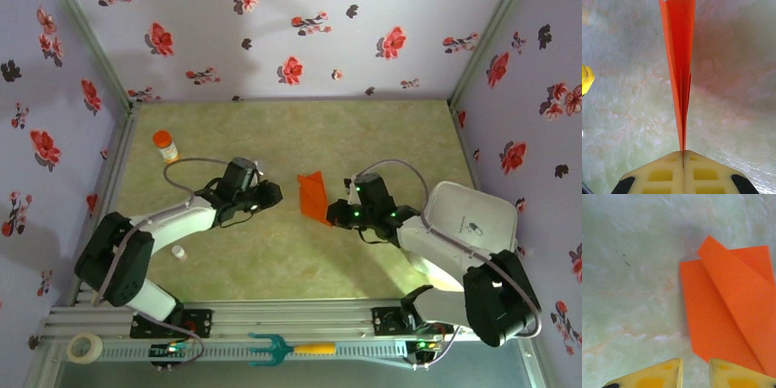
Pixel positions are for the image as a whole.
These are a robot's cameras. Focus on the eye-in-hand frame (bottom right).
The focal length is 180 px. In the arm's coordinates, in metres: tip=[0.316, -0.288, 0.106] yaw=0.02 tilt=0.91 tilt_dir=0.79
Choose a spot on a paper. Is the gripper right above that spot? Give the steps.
Paper: at (738, 315)
Going straight down, the gripper lands at: (629, 337)
Gap right in the image ≈ 0.079 m
Gap up in the image ≈ 0.022 m
Image right, in the arm's axes = (cos(yaw), sin(yaw)) = (cos(0.02), sin(0.02)) = (1.000, 0.020)
Image up, in the arm's axes = (-sin(yaw), cos(yaw)) = (-0.020, 1.000)
Move = gap right * image right + gap up * image up = 0.079 * (1.000, 0.020) + 0.022 * (-0.020, 1.000) = (0.079, 0.024) m
Target = tip + move = (0.316, -0.288) + (0.079, 0.024) = (0.395, -0.264) m
Length of the move = sqrt(0.079^2 + 0.024^2) = 0.083 m
Lined up (within 0.02 m)? 0.083 >= 0.02, so no
